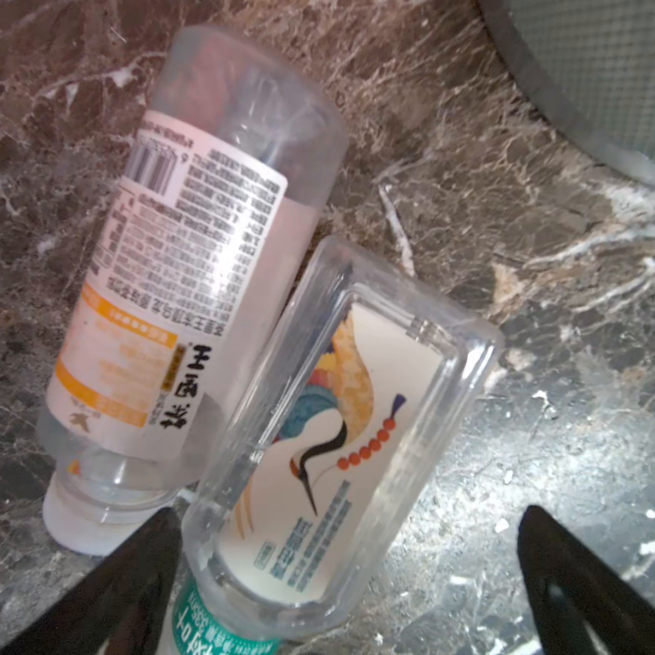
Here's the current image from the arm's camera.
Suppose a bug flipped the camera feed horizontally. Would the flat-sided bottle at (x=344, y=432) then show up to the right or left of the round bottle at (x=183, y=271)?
Left
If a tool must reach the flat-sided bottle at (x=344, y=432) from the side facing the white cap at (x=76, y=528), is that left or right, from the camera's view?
Left
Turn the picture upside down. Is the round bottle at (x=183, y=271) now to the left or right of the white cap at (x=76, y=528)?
Left
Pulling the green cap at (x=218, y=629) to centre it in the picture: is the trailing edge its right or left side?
Left
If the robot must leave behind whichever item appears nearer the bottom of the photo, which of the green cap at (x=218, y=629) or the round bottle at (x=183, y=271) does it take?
The round bottle
